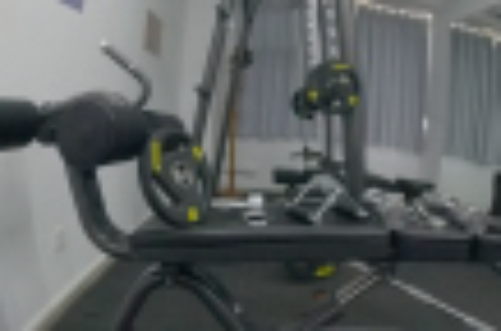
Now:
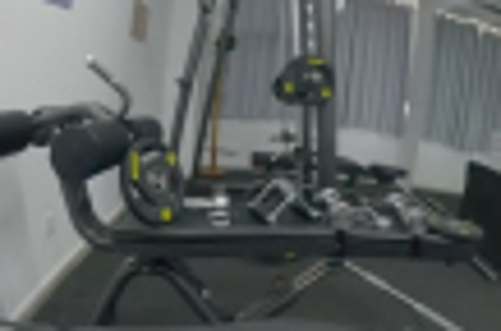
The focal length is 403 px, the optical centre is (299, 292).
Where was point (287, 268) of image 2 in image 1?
[325, 284]
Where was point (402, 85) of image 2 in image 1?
[420, 99]
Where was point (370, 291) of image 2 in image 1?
[408, 308]
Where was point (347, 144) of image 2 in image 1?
[367, 162]
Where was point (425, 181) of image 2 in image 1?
[447, 198]
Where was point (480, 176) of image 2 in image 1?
out of view
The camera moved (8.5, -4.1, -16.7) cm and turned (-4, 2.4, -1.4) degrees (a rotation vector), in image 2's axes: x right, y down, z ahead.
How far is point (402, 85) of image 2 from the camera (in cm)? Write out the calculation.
Same point in image 1: (420, 99)
Lens distortion: too large to triangulate
Estimated depth ≈ 442.8 cm
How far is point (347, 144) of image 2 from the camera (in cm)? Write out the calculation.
Same point in image 1: (367, 162)
Lens distortion: too large to triangulate
Estimated depth ≈ 476.2 cm
